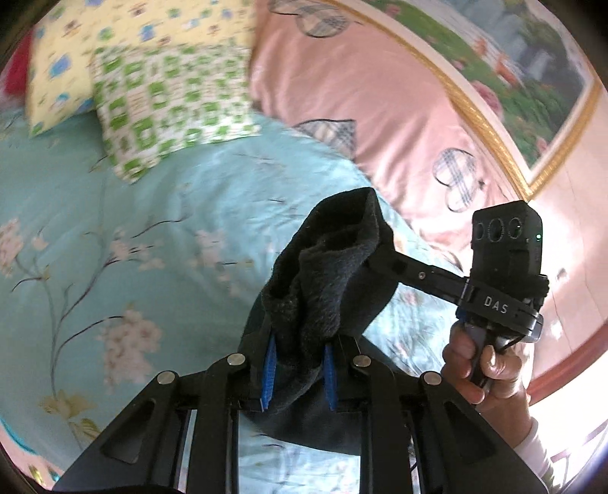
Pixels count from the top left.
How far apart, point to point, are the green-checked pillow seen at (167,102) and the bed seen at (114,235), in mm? 226mm
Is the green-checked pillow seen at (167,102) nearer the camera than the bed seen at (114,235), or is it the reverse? the bed
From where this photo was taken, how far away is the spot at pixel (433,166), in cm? 53.4cm
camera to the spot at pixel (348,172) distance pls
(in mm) 565mm
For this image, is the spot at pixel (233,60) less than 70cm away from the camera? yes
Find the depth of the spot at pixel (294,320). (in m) 0.094m
